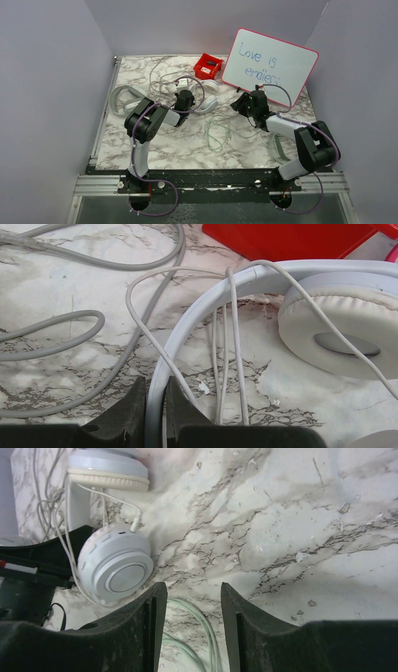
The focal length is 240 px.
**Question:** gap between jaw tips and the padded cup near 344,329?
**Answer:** Distance is 11.0 cm.

